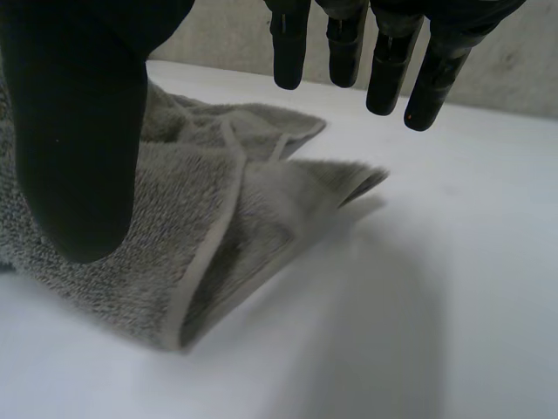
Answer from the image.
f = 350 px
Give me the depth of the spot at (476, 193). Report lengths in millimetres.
Approximately 287mm.
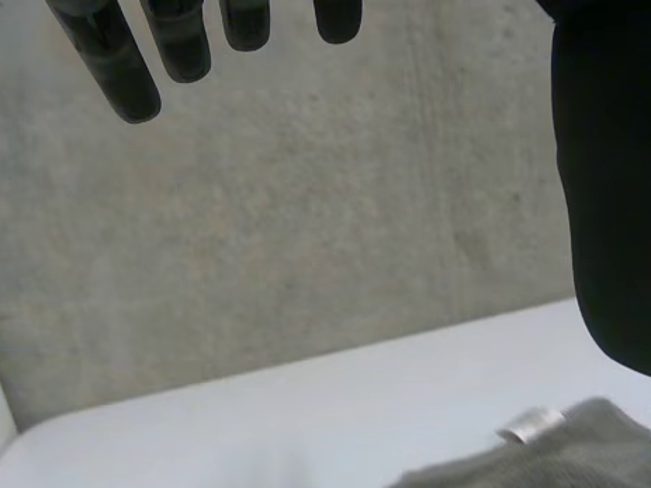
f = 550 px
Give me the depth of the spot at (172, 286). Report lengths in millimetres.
Approximately 677mm.
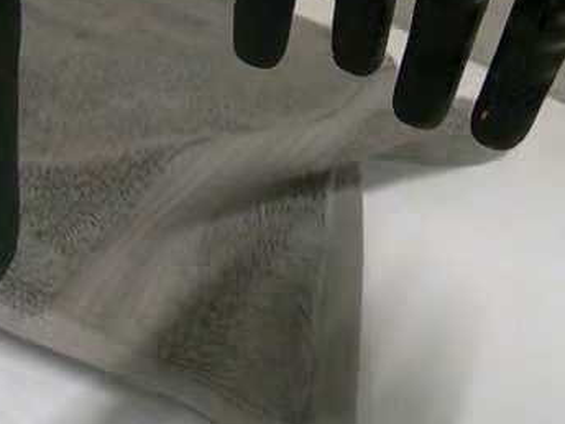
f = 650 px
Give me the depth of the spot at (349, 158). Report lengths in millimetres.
Approximately 436mm.
